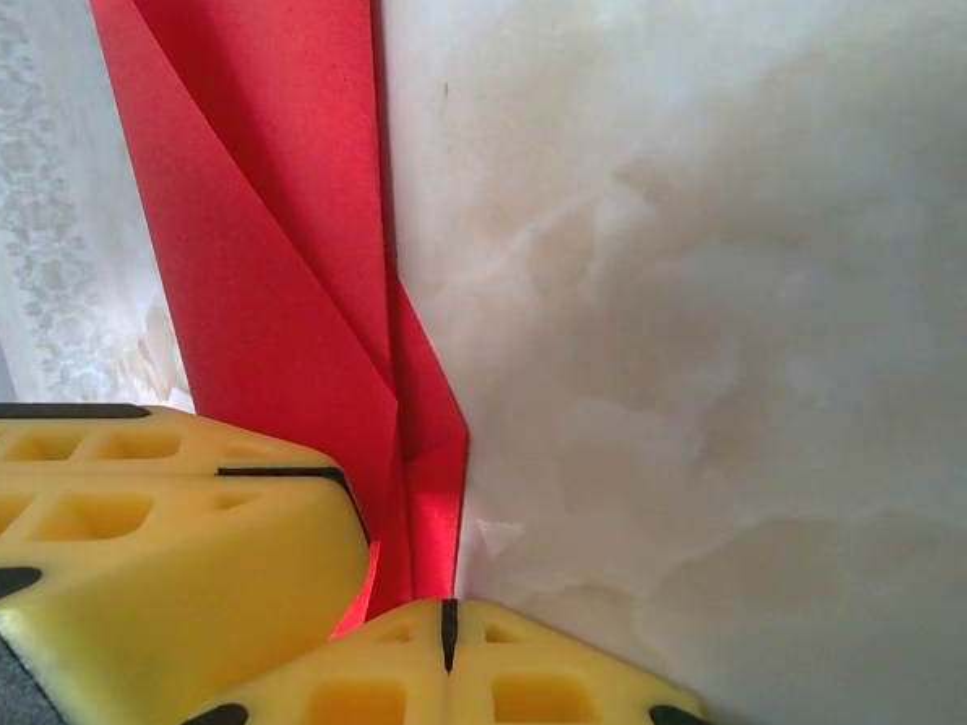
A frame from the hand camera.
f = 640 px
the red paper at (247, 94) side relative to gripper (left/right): Left
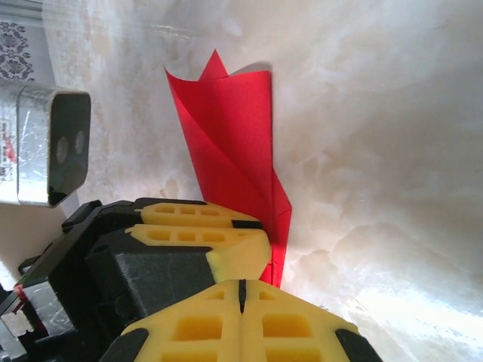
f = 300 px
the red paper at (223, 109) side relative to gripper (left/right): Left
